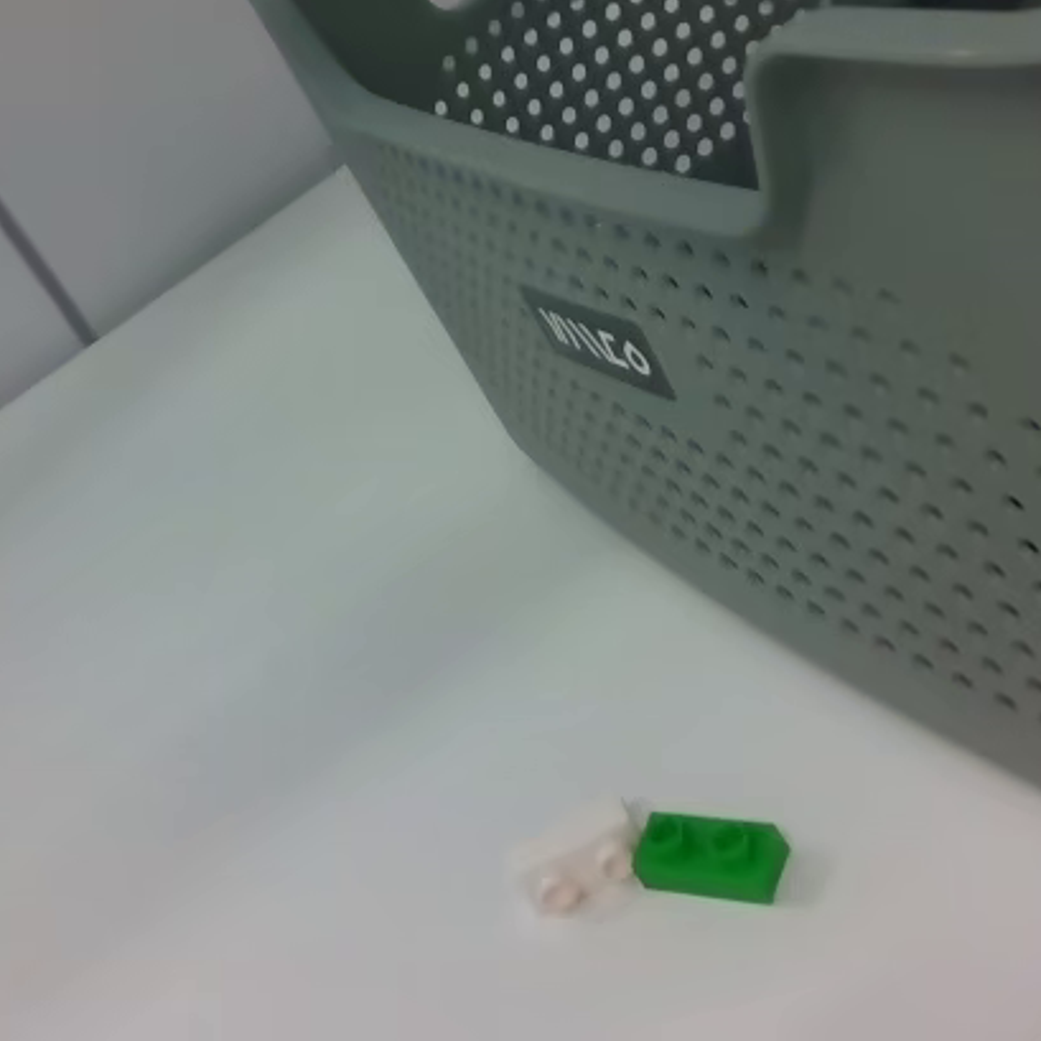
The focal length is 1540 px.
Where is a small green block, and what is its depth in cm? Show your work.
Location: (701, 856)
Edges: (641, 847), (782, 866)
Apparent size = √((782 - 641)² + (866 - 847)²) = 142 px
Real size ≈ 3.2 cm
Depth = focal length × real size / apparent size = 1540 × 3.2 / 142 = 34.7 cm
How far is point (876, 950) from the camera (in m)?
0.320
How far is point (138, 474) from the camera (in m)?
0.655
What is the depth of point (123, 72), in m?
0.774
